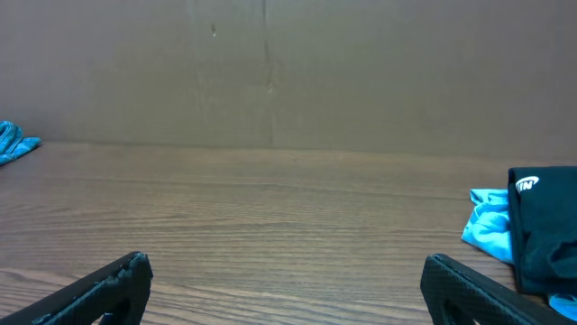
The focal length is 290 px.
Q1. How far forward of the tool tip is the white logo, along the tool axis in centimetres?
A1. 23.9 cm

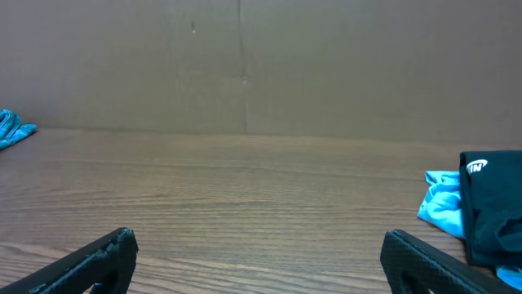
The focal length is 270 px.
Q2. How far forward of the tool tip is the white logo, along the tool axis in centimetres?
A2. 23.9 cm

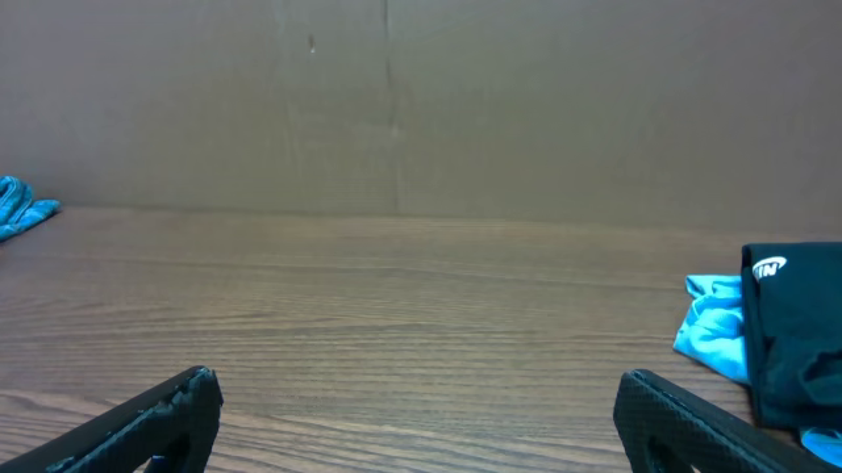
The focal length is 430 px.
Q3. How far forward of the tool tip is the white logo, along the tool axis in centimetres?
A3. 23.9 cm

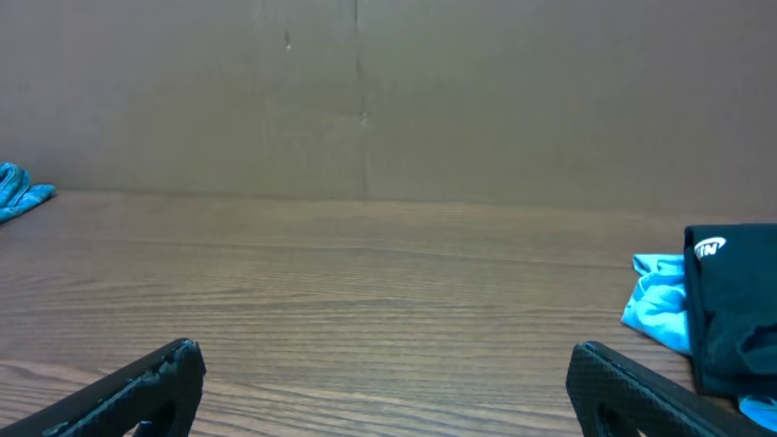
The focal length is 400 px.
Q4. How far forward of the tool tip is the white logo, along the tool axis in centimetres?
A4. 23.9 cm

